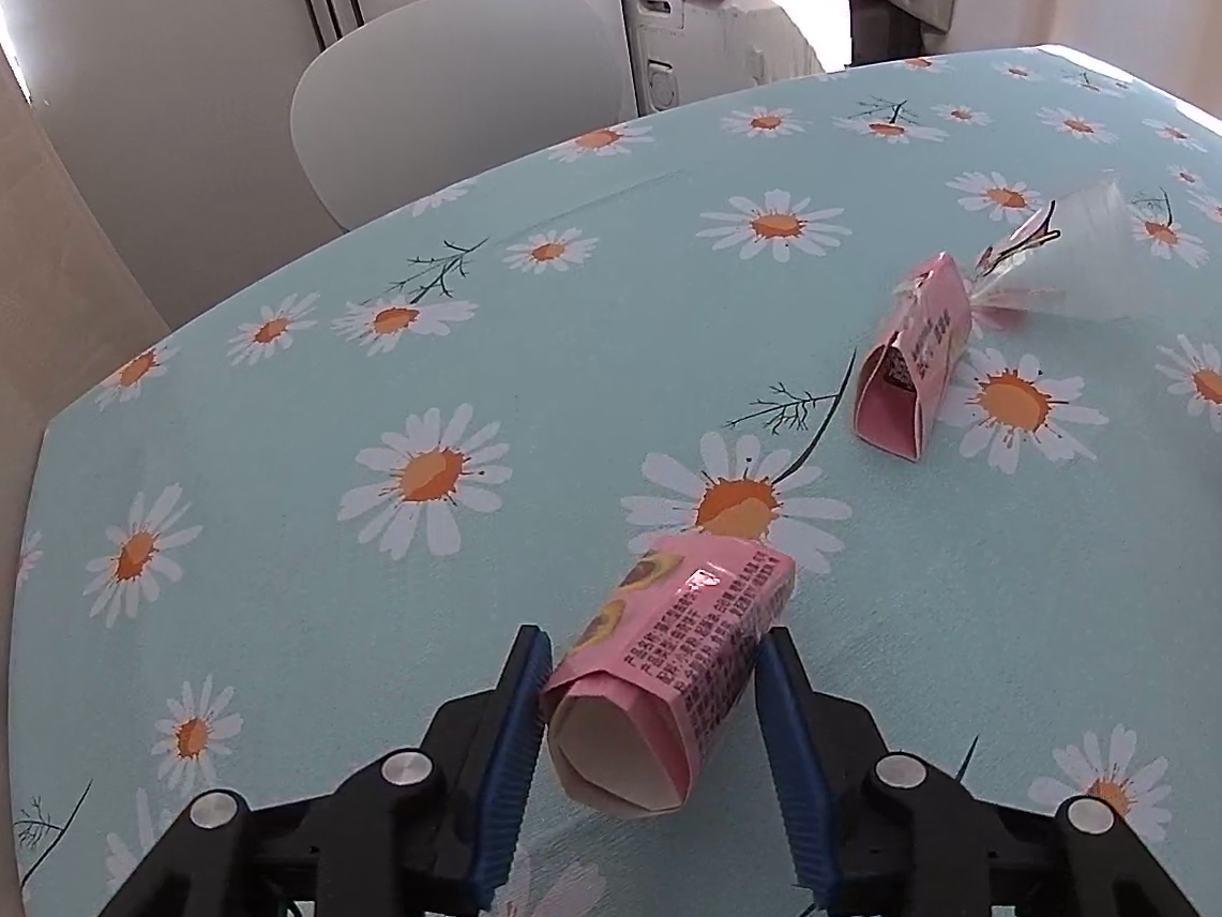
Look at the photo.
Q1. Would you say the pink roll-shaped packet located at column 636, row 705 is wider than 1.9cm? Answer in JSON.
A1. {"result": true}

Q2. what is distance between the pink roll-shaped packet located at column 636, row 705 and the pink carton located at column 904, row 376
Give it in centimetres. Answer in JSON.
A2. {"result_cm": 12.7}

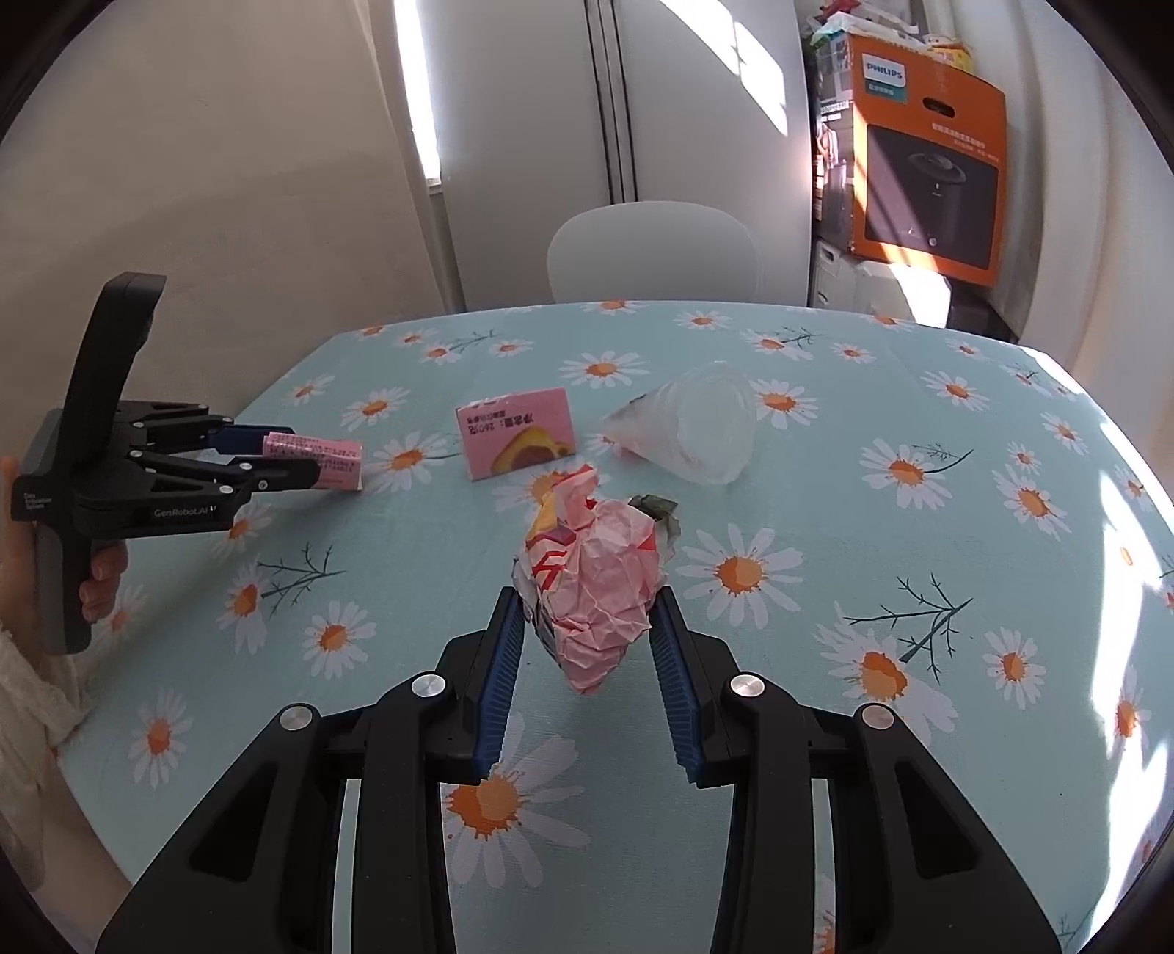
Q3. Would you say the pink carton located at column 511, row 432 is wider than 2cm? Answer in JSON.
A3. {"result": true}

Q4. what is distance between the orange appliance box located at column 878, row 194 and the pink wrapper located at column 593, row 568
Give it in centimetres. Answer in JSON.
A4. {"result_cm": 101.7}

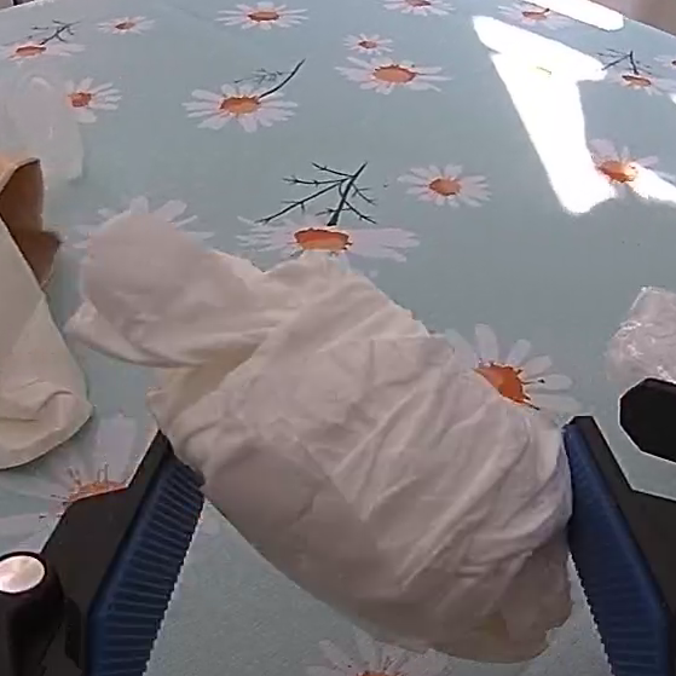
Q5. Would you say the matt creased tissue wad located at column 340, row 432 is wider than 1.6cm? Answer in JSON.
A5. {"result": true}

